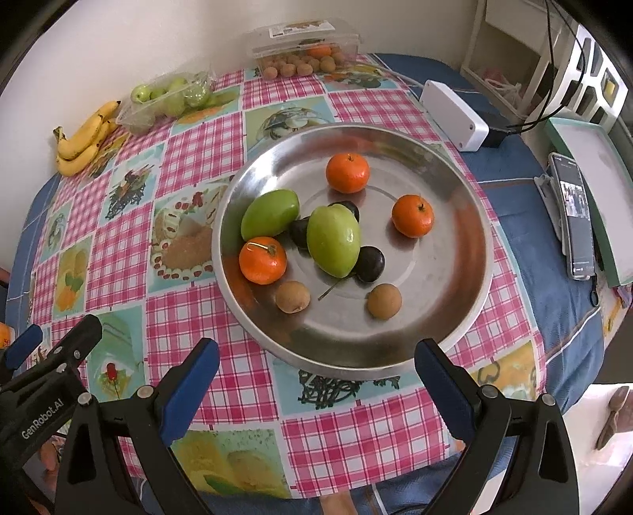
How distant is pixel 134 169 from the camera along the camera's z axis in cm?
26.9

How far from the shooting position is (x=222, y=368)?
0.18 m

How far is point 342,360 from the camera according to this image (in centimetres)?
15.4

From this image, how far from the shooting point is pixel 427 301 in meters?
0.18

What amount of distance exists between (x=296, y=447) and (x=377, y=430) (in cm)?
6.3

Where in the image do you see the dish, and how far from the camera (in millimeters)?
(435, 293), 185 millimeters

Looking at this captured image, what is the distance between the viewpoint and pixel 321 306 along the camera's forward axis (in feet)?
0.62

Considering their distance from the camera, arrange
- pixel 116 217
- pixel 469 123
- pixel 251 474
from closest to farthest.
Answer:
pixel 251 474, pixel 469 123, pixel 116 217

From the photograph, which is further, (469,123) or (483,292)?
(469,123)

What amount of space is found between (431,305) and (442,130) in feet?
0.79

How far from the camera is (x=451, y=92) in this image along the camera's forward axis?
222mm

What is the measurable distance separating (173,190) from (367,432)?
0.32 meters

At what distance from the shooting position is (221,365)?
17.8 centimetres

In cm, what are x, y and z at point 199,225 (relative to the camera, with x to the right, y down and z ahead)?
(-11.7, -4.7, 22.5)

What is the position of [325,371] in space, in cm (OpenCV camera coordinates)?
(0.6, 6.2, 14.4)

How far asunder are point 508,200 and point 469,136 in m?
0.09

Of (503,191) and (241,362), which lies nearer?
(241,362)

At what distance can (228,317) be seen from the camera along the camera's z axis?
0.19m
